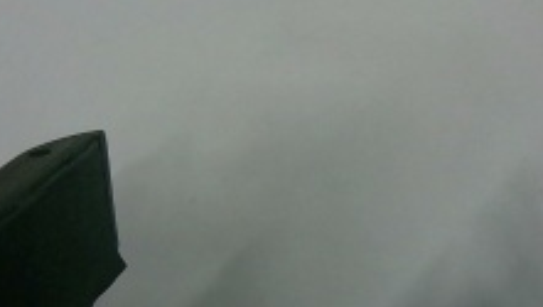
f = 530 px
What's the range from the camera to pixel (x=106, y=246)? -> 8.9 cm
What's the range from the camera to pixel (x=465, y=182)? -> 13.0 cm
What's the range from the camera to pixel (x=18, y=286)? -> 7.0 cm
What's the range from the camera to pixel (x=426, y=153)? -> 13.5 cm
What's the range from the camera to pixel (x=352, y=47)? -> 15.2 cm
